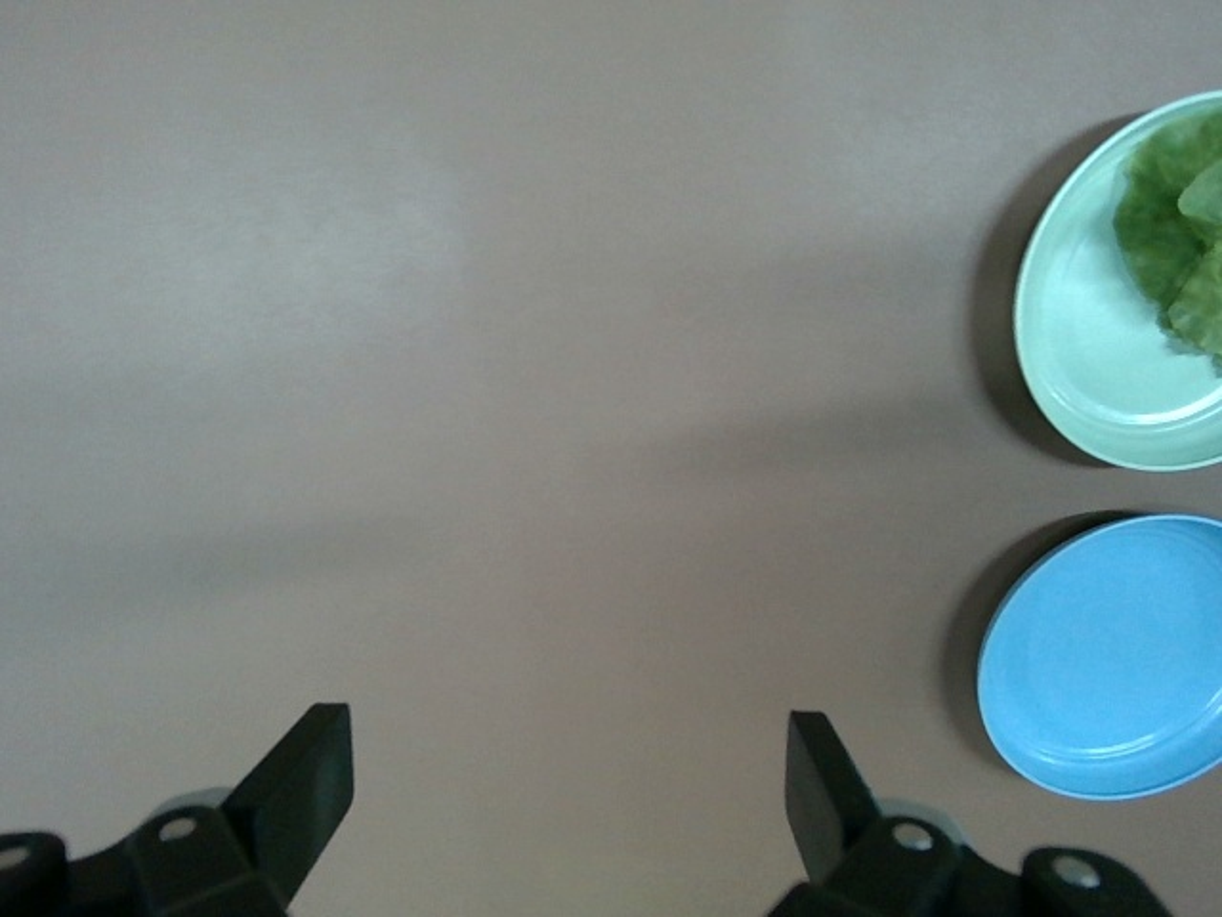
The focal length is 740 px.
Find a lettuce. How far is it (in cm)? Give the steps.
Position in the image: (1175, 220)
Edge pixels: (1167, 123), (1167, 335)
Apparent size = 335 - 123 = 212 px
True size ~ 11.3 cm
Distance from the camera = focal length * true size / apparent size = 740 * 11.3 / 212 = 39.4 cm
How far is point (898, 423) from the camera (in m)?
0.436
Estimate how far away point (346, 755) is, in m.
0.151
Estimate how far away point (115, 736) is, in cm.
47.5
